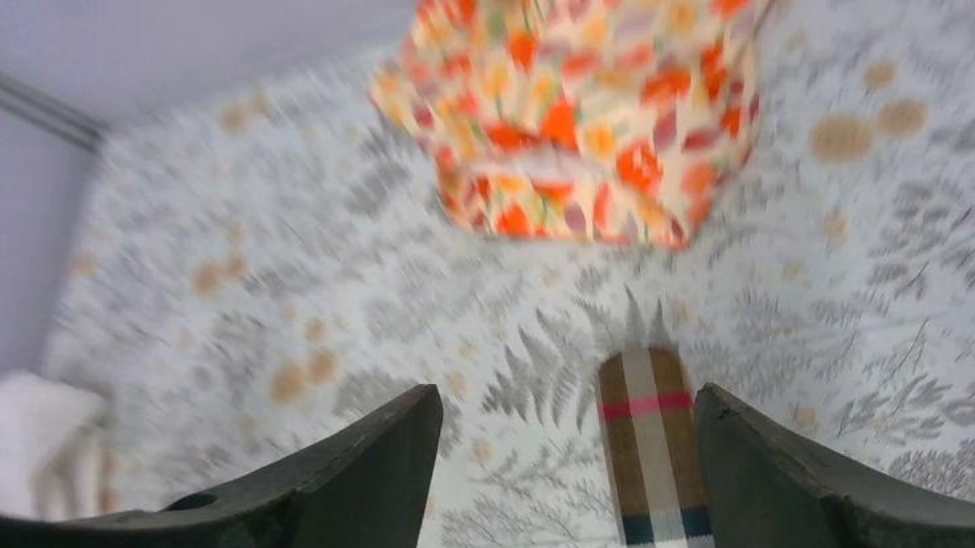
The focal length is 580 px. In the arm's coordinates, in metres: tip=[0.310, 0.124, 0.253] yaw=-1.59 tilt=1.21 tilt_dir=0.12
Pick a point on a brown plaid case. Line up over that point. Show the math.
Brown plaid case: pixel (642, 380)
Spot straight below the gripper: (707, 465)
Gap right in the image ≈ -0.031 m
Gap up in the image ≈ 0.050 m
Image right, in the arm's axes = (cos(yaw), sin(yaw)) = (cos(-1.59), sin(-1.59)) = (-0.019, -1.000)
Image up, in the arm's axes = (-sin(yaw), cos(yaw)) = (1.000, -0.019)
Move = gap right · image right + gap up · image up = -0.031 · (-0.019, -1.000) + 0.050 · (1.000, -0.019) = (0.051, 0.030) m
Goal = tip + move = (0.310, 0.124) + (0.051, 0.030) = (0.361, 0.154) m
Distance to move = √(0.051² + 0.030²) = 0.059 m
Lined up before moving (within 0.02 m)? 0.059 ≥ 0.02, so no
